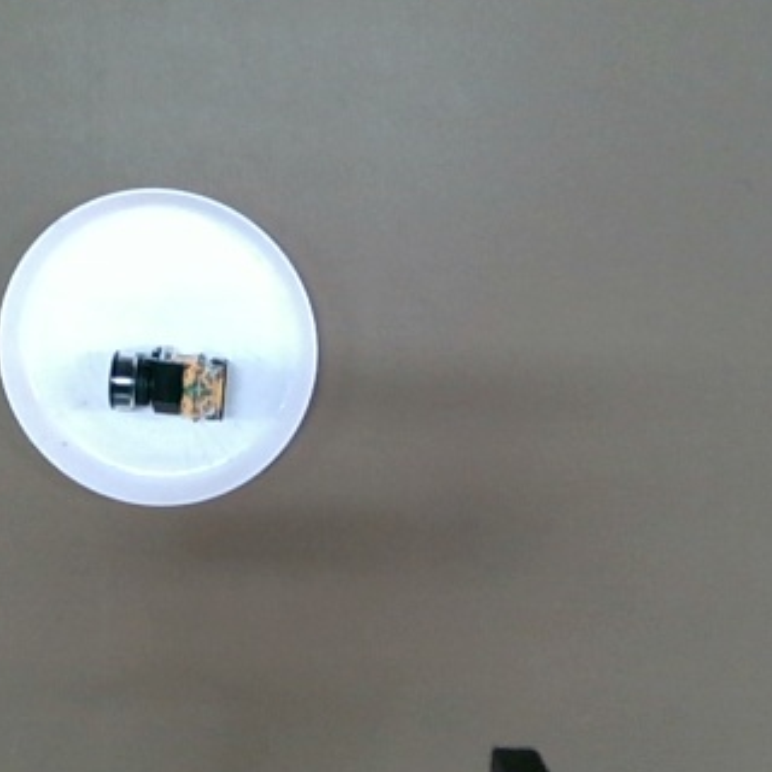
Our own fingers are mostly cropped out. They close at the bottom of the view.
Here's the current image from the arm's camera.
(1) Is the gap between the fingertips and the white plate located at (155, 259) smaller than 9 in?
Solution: No
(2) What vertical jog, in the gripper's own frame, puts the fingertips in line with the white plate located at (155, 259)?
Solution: Up 4.5 in
